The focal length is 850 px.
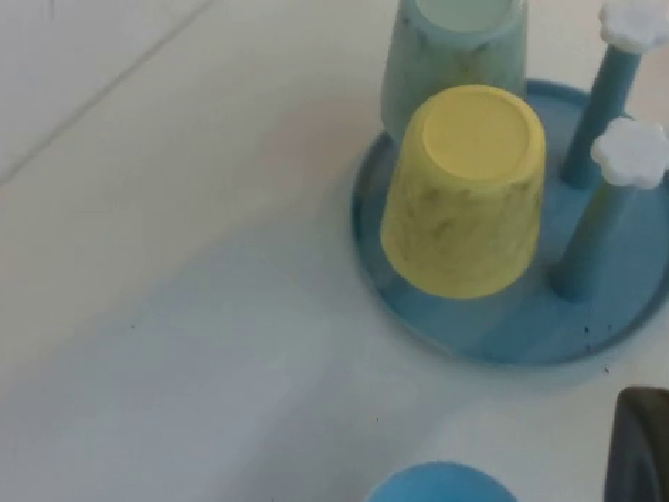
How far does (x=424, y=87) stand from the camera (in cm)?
43.2

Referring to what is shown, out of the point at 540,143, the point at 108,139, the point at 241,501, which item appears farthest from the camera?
the point at 108,139

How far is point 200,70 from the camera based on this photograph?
56.4 centimetres

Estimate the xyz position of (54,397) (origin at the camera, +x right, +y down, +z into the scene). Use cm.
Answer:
(-15.2, 8.0, 47.2)

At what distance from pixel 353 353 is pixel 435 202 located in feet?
0.452

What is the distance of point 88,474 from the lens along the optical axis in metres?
0.454

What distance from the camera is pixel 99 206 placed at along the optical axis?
0.522 metres

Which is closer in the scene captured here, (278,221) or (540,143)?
(540,143)

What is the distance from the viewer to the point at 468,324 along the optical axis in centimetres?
47.0

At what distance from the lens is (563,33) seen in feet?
1.866

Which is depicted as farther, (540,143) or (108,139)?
(108,139)

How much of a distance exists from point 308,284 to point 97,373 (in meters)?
0.127

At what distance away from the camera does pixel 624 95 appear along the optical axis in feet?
1.357

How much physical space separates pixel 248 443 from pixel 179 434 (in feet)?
0.124

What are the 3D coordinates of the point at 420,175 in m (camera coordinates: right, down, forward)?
(0.037, -0.033, 0.366)

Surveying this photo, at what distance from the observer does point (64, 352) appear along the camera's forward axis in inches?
19.02

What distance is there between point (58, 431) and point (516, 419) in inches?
9.58
